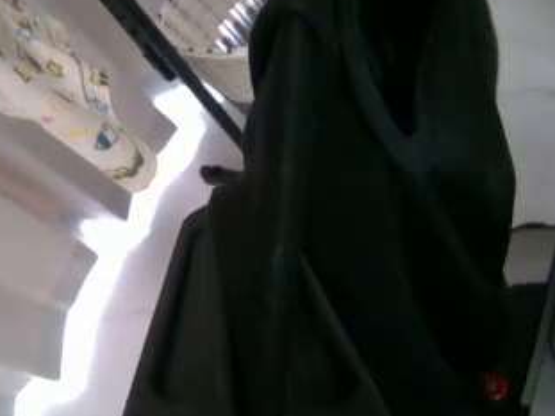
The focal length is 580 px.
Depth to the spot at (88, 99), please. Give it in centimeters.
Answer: 69.8 cm
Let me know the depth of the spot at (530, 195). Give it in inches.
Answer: 43.5 in
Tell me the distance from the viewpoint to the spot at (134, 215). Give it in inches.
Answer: 53.4 in
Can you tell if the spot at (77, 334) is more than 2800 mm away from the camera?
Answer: No
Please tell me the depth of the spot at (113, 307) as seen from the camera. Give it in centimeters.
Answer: 127.2 cm
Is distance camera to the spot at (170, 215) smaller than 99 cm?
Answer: No
